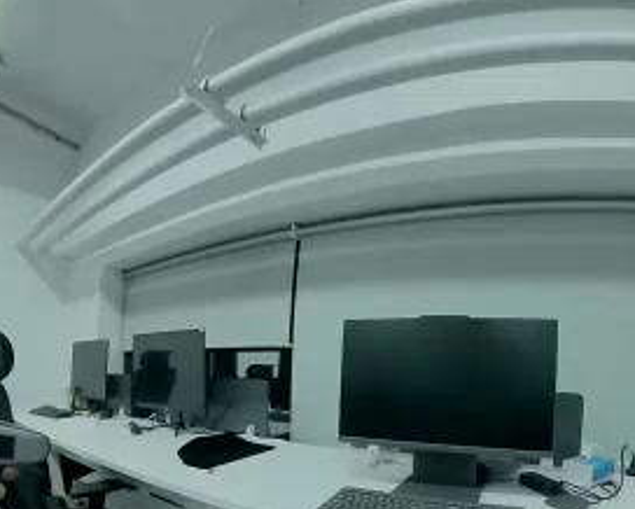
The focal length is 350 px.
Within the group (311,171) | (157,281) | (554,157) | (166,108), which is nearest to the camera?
(554,157)

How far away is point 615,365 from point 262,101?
1.716m

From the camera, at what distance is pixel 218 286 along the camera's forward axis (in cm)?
227.2

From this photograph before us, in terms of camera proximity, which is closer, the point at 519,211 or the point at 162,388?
the point at 519,211

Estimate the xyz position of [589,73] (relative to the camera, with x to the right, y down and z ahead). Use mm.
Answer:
(894, -750, 1076)

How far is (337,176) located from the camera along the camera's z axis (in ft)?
5.506

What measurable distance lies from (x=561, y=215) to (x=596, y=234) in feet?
0.531

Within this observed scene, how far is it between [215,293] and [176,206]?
0.590 meters

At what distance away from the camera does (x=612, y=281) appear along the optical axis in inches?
41.56

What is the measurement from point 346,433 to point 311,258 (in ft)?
3.783

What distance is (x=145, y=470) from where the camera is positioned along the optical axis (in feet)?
3.136

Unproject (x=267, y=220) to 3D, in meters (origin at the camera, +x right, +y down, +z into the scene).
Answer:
(-0.258, -0.176, 1.978)

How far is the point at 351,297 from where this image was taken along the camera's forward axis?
5.546 ft

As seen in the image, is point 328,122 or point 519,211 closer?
point 519,211

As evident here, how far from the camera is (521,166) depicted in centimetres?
120.6

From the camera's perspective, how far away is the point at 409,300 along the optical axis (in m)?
1.513

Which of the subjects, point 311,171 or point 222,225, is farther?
point 222,225

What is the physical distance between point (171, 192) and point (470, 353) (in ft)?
6.703

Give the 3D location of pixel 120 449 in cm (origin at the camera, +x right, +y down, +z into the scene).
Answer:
(-81.2, 66.8, 123.3)

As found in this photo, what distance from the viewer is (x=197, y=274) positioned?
2.430 meters

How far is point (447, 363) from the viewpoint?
0.763 meters

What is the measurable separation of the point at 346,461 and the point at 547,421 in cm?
69.1

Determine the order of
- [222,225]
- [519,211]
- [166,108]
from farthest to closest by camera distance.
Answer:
[222,225] → [166,108] → [519,211]
